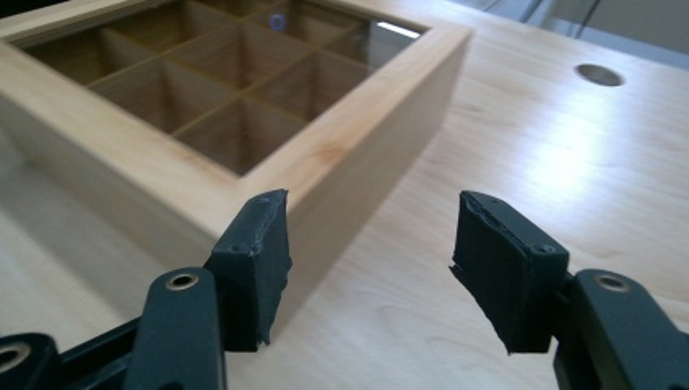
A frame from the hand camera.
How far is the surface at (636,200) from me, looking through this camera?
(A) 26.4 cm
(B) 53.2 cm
A
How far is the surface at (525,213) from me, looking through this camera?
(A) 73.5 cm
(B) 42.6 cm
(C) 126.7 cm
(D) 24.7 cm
D
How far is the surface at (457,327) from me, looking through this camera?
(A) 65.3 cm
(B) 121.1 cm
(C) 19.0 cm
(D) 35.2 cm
C
